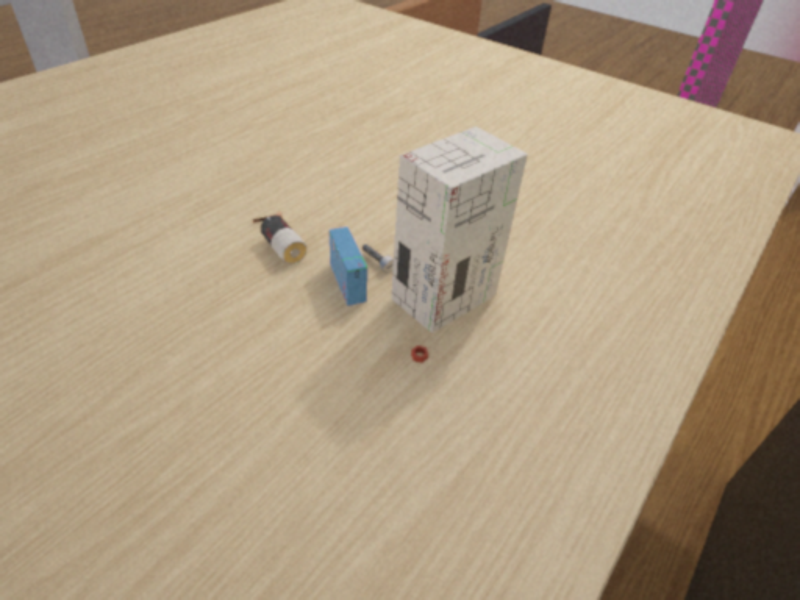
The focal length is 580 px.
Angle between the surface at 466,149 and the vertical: 90 degrees
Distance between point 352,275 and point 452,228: 13.4 cm
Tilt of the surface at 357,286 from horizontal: 90 degrees
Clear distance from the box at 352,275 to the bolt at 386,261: 2.0 cm
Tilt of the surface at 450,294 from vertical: 0 degrees
